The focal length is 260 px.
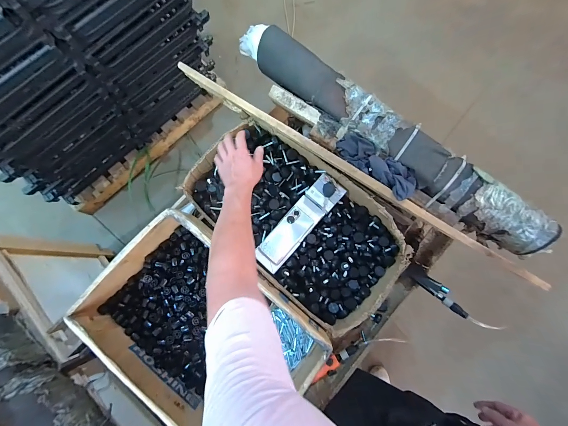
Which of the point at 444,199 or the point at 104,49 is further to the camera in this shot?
the point at 104,49

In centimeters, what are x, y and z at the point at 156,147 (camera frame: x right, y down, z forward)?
(-73.6, -38.1, 151.5)

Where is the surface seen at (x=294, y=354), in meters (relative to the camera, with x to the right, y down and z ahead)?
(0.029, 0.371, 0.686)

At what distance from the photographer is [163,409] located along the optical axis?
58.2 cm

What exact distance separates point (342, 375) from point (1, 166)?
1.414 metres

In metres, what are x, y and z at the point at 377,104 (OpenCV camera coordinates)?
(0.245, -0.284, 0.684)

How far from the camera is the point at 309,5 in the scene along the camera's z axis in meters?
1.778

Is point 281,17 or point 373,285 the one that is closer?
point 373,285

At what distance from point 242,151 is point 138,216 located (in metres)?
1.179

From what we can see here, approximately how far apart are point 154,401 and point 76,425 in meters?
0.168

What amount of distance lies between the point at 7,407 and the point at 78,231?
1101 mm

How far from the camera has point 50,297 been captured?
1.013 metres

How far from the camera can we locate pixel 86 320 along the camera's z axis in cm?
63.0

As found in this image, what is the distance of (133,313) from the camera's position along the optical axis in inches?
27.98

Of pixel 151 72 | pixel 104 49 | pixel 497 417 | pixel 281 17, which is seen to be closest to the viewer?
pixel 497 417

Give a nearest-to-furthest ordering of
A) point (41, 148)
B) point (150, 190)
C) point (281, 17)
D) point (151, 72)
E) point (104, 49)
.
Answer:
point (104, 49)
point (41, 148)
point (151, 72)
point (150, 190)
point (281, 17)

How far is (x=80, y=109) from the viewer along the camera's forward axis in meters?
1.074

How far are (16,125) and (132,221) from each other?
713mm

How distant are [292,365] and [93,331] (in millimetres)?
491

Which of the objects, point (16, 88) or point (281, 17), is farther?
point (281, 17)

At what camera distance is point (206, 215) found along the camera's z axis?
0.737 m

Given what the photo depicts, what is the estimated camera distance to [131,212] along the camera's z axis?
5.070 feet

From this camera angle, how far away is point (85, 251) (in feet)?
4.282
